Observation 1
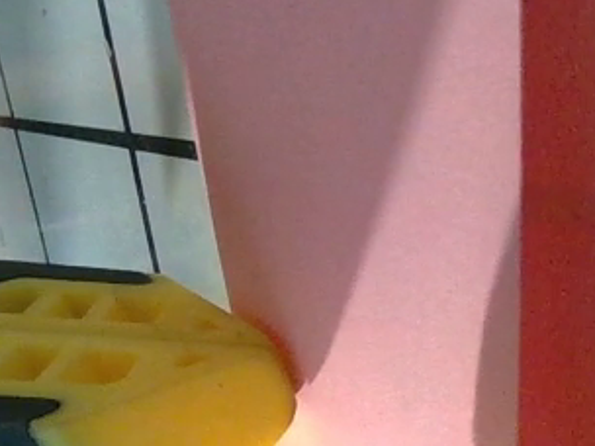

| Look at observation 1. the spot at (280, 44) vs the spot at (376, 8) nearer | spot at (376, 8) |
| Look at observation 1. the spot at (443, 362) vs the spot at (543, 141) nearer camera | spot at (543, 141) |
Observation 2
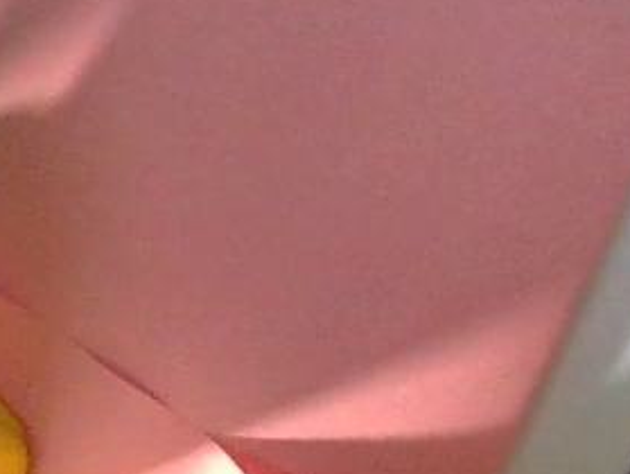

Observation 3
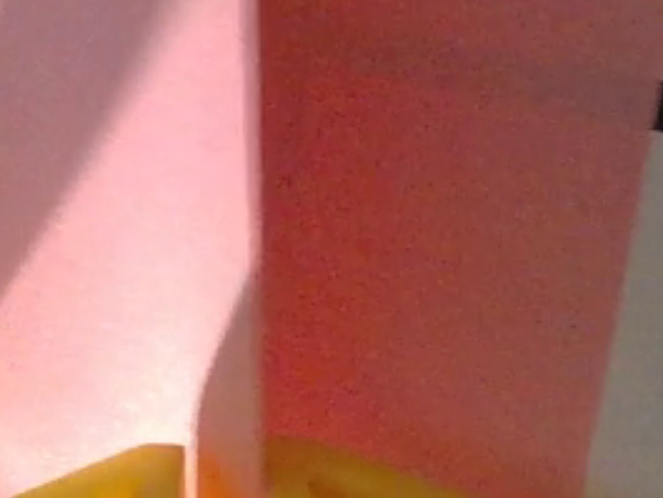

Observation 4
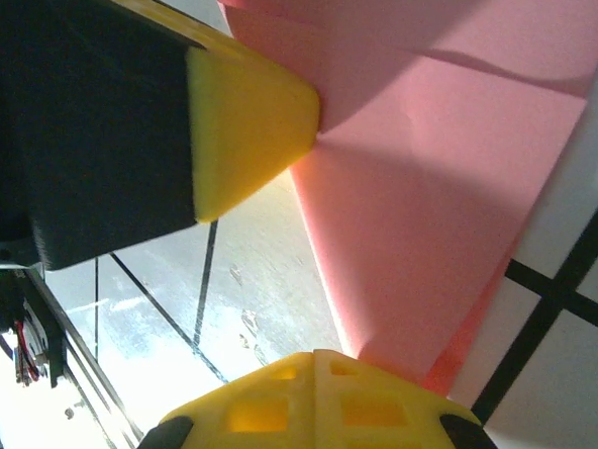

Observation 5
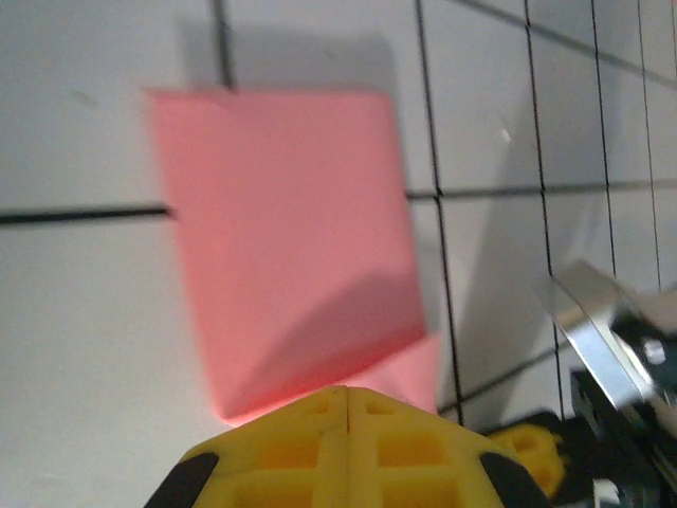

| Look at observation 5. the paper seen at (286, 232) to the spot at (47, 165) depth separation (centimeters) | 4.2 |
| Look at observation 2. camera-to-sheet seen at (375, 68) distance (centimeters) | 10.3 |
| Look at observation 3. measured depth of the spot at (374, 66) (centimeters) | 9.3 |
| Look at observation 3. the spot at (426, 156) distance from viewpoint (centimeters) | 9.2 |
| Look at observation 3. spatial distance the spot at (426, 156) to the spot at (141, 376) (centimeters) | 3.6 |
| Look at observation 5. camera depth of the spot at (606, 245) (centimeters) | 31.3 |
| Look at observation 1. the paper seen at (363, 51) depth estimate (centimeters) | 10.0 |
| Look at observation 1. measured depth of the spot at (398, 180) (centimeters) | 10.0 |
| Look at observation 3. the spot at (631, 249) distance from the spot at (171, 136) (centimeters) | 4.2 |
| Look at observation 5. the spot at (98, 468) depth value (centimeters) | 11.1 |
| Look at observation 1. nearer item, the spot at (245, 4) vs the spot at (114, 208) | spot at (245, 4) |
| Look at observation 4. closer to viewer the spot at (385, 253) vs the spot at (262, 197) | spot at (385, 253) |
